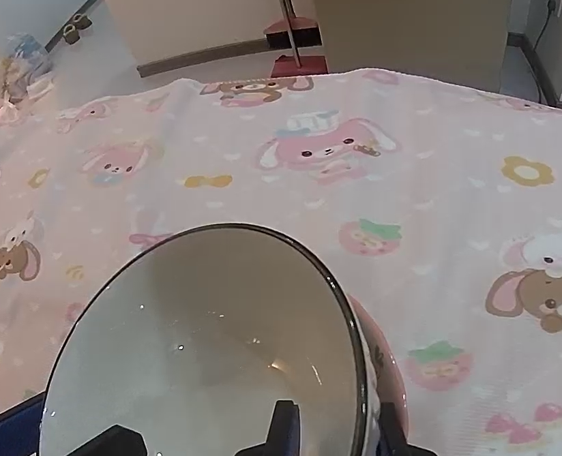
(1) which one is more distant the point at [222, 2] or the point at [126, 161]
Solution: The point at [222, 2]
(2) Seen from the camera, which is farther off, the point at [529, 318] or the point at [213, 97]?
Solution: The point at [213, 97]
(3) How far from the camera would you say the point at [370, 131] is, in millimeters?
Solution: 274 millimeters
